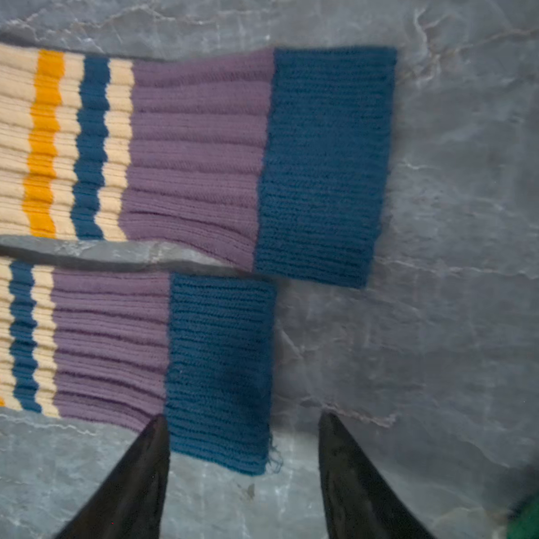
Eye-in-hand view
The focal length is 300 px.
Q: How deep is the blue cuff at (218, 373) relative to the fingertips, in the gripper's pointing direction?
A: ~2.7cm
